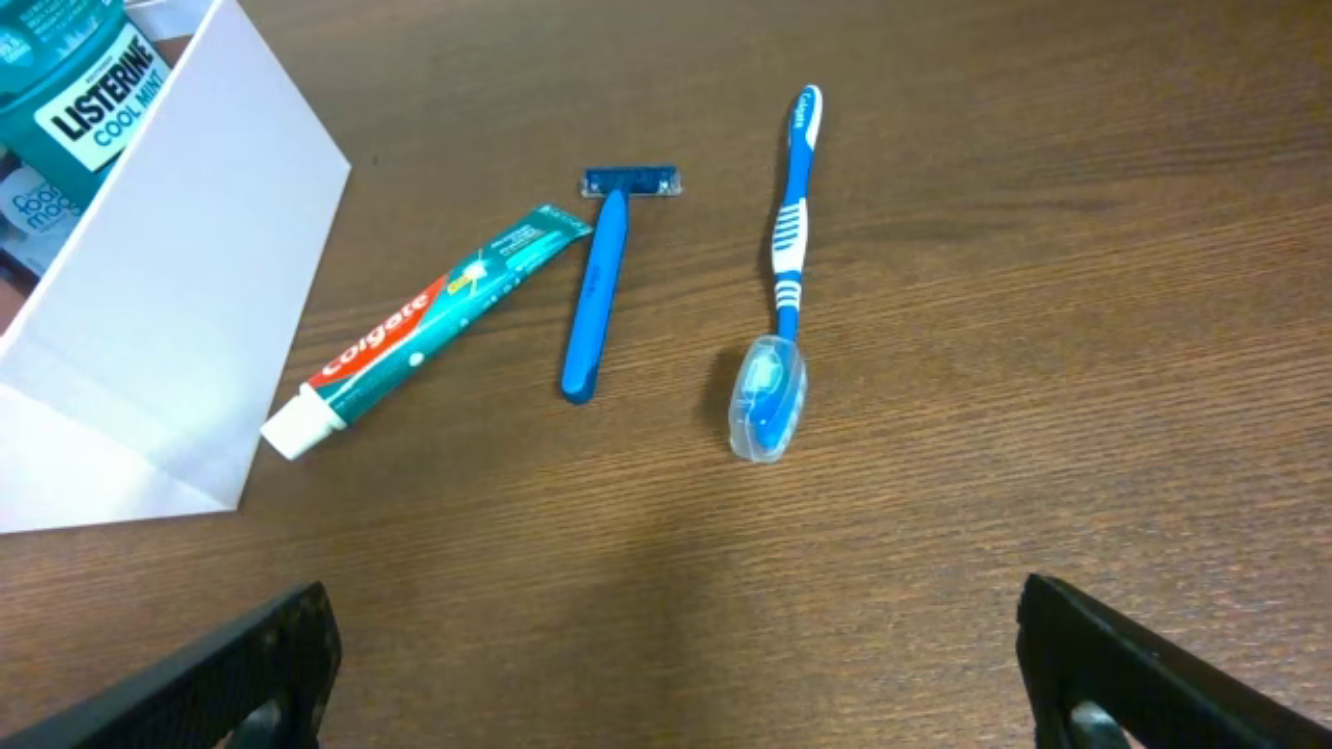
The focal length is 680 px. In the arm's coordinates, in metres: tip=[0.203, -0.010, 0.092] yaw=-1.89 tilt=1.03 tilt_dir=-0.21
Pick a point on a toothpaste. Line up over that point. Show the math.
Toothpaste: at (359, 377)
Where the gripper would land: (726, 717)
Error right in the picture: about -0.126 m
Error up in the picture: about 0.109 m
Picture right, in the arm's axes = (cos(yaw), sin(yaw)) = (cos(-1.89), sin(-1.89)) = (-0.314, -0.949)
Picture up, in the arm's axes = (-sin(yaw), cos(yaw)) = (0.949, -0.314)
Move = error right * picture right + error up * picture up = -0.126 * (-0.314, -0.949) + 0.109 * (0.949, -0.314) = (0.143, 0.085) m
Goal = tip + move = (0.203, -0.010) + (0.143, 0.085) = (0.346, 0.075) m
Length of the move = sqrt(0.143^2 + 0.085^2) = 0.166 m
Already lined up (within 0.02 m)? 0.166 >= 0.02, so no
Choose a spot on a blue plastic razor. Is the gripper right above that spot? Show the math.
Blue plastic razor: at (617, 184)
Where the gripper would land: (726, 717)
Error right in the picture: about -0.037 m
Error up in the picture: about 0.208 m
Picture right, in the arm's axes = (cos(yaw), sin(yaw)) = (cos(-1.89), sin(-1.89)) = (-0.314, -0.949)
Picture up, in the arm's axes = (-sin(yaw), cos(yaw)) = (0.949, -0.314)
Move = error right * picture right + error up * picture up = -0.037 * (-0.314, -0.949) + 0.208 * (0.949, -0.314) = (0.209, -0.030) m
Goal = tip + move = (0.203, -0.010) + (0.209, -0.030) = (0.412, -0.040) m
Length of the move = sqrt(0.209^2 + (-0.030)^2) = 0.211 m
Lined up (within 0.02 m)? 0.211 >= 0.02, so no
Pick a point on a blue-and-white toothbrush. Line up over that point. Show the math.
Blue-and-white toothbrush: at (764, 398)
Where the gripper would land: (726, 717)
Error right in the picture: about 0.018 m
Error up in the picture: about 0.086 m
Picture right, in the arm's axes = (cos(yaw), sin(yaw)) = (cos(-1.89), sin(-1.89)) = (-0.314, -0.949)
Picture up, in the arm's axes = (-sin(yaw), cos(yaw)) = (0.949, -0.314)
Move = error right * picture right + error up * picture up = 0.018 * (-0.314, -0.949) + 0.086 * (0.949, -0.314) = (0.076, -0.044) m
Goal = tip + move = (0.203, -0.010) + (0.076, -0.044) = (0.279, -0.054) m
Length of the move = sqrt(0.076^2 + (-0.044)^2) = 0.088 m
Already lined up (within 0.02 m)? 0.088 >= 0.02, so no
